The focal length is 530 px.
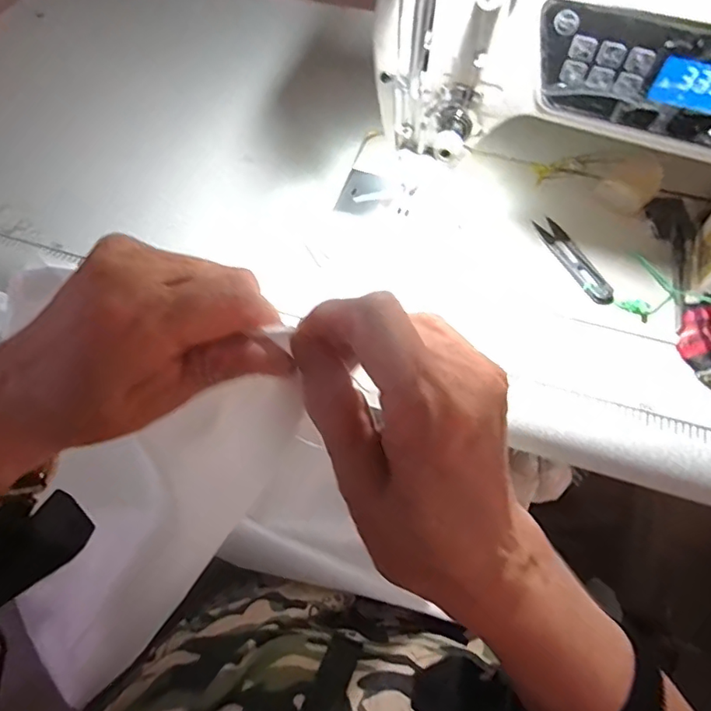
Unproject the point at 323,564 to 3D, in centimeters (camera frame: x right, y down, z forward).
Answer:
(-2.6, 17.0, 42.6)

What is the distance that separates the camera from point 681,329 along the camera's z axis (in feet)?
1.337

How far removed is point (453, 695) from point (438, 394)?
0.168 meters

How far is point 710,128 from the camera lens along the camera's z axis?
305 mm

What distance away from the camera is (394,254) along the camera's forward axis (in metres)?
0.468

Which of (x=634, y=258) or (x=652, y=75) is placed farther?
(x=634, y=258)

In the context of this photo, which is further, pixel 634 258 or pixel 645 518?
pixel 645 518

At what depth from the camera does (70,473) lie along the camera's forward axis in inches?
12.39

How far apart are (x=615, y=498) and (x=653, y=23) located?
0.812m

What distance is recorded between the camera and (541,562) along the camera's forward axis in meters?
0.205

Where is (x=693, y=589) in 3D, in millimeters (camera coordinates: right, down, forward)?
(523, 362, 813)

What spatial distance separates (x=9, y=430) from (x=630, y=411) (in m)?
0.380

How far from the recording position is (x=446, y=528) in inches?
6.91

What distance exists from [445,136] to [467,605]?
0.283 meters

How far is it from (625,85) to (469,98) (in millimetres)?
91

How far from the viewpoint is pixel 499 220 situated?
1.536ft

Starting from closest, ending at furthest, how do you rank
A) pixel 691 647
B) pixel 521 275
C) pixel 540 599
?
pixel 540 599 < pixel 521 275 < pixel 691 647

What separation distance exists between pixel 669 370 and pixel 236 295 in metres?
0.355

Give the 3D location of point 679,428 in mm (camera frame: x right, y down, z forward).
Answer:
(230, 52, 372)

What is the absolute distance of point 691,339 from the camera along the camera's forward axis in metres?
0.402

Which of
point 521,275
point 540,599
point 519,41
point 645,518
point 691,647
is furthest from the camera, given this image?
point 645,518

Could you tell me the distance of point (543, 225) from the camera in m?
0.467

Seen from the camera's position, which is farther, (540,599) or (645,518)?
(645,518)
